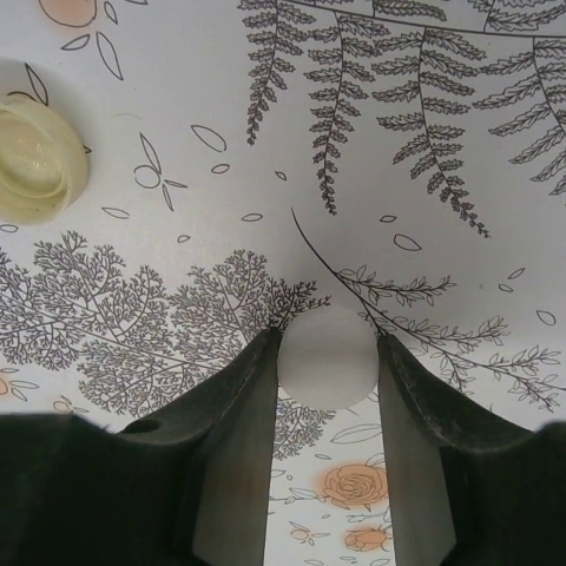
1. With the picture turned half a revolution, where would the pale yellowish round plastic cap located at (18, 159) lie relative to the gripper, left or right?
Right
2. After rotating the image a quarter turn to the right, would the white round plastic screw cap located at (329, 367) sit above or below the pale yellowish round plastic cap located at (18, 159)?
Below
